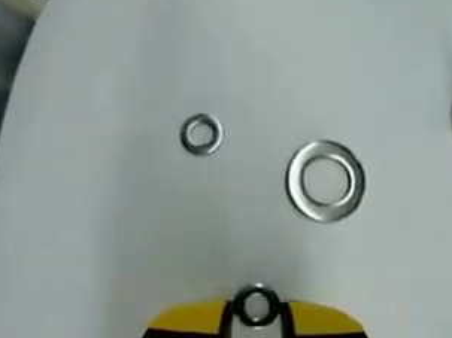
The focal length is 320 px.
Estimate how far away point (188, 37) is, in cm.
15.6
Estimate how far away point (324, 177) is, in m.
0.134
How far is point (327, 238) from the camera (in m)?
0.128
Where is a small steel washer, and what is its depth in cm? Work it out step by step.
Pixel: (199, 121)
Edge pixels: (181, 134), (223, 134)
Size in the image = 223 - 181 = 42 px
True size ≈ 1.9 cm
Depth = focal length * true size / size in the image = 320 * 1.9 / 42 = 14.5 cm
